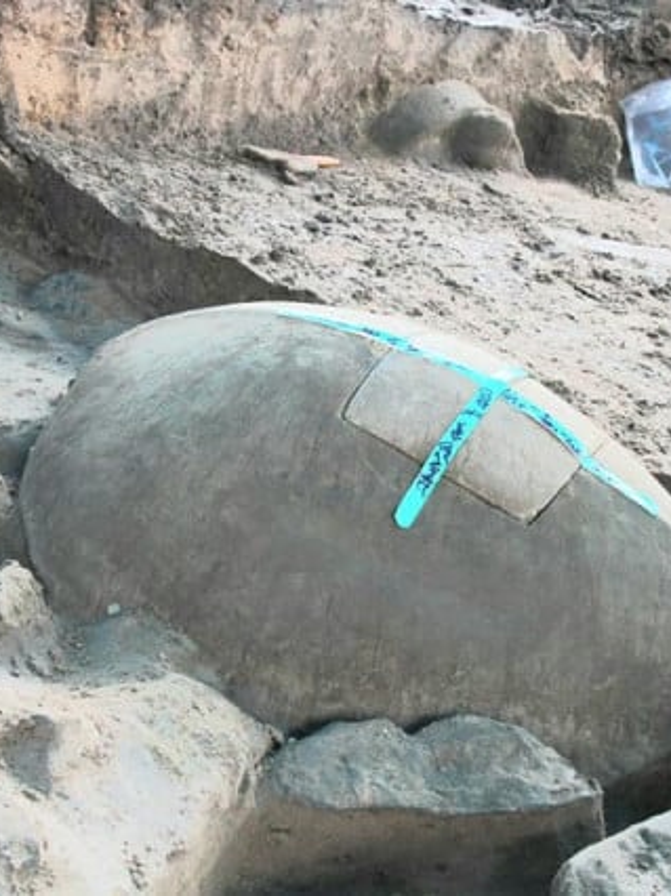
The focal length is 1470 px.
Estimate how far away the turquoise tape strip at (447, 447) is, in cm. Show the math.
Edge pixels: (512, 372), (397, 527)
True size: about 41.1 cm
Apparent size = sqrt((512 - 397)^2 + (527 - 372)^2) = 193 px
Distance = focal length * true size / apparent size = 1470 * 41.1 / 193 = 313.0 cm
